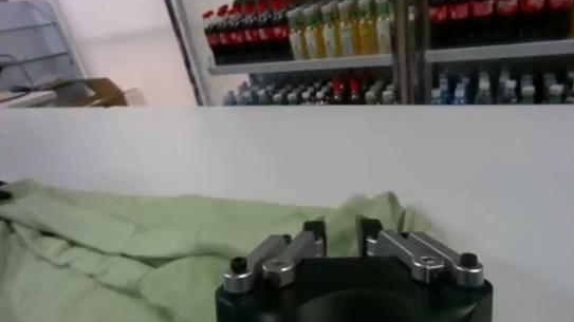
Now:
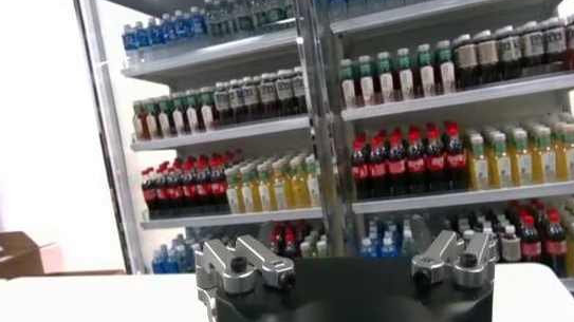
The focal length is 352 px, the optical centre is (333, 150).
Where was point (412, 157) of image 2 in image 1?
out of view
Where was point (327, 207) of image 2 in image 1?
[396, 54]
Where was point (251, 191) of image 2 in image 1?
[314, 36]
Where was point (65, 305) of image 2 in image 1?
[156, 129]
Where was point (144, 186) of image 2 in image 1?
[206, 30]
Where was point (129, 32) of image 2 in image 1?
out of view
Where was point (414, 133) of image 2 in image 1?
out of view
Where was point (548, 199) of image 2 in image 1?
out of view
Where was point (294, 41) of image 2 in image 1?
out of view
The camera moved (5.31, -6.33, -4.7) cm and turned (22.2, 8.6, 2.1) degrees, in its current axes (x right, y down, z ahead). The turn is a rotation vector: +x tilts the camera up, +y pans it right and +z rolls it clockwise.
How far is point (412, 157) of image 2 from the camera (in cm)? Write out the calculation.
In image 1: out of view, so can't triangulate
Depth by eye: about 129.4 cm
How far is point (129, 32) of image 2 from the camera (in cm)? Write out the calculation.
In image 1: out of view, so can't triangulate
Depth by eye: about 156.8 cm
